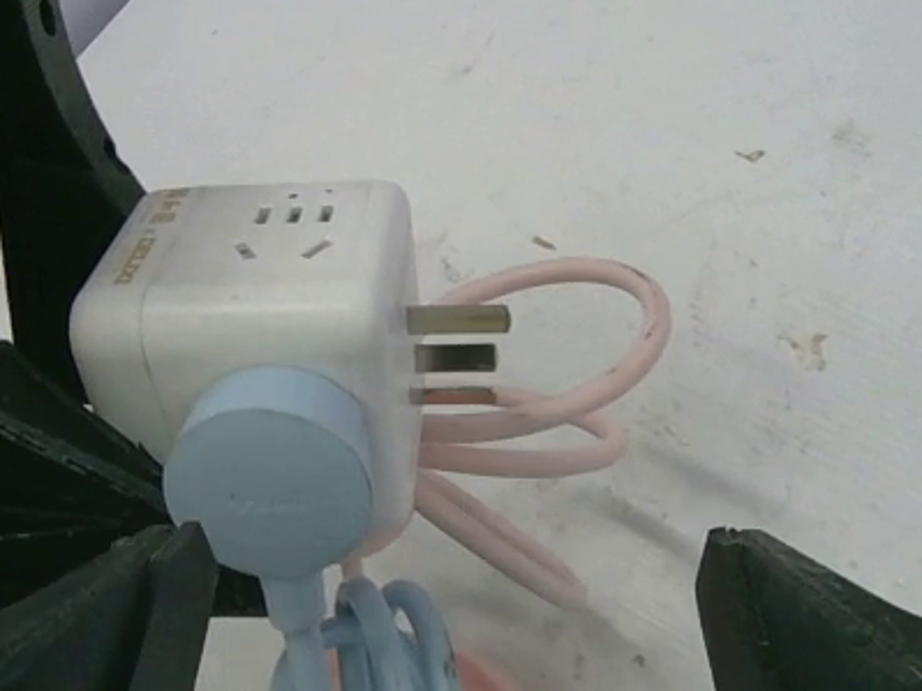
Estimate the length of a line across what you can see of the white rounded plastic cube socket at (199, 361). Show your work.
Actual size ≈ 6.0 cm
Endpoints: (77, 364), (412, 358)
Apparent size = √((412 − 77)² + (364 − 358)²) = 335 px
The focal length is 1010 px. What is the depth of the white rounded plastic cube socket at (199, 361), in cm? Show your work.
Depth = focal length × actual size / apparent size = 1010 × 6.0 / 335 = 18.1 cm
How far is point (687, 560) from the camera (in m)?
0.34
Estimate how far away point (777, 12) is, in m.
0.44
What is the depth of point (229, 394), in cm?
17.0
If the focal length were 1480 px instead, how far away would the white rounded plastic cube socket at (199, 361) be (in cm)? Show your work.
Depth = focal length × actual size / apparent size = 1480 × 6.0 / 335 = 26.5 cm
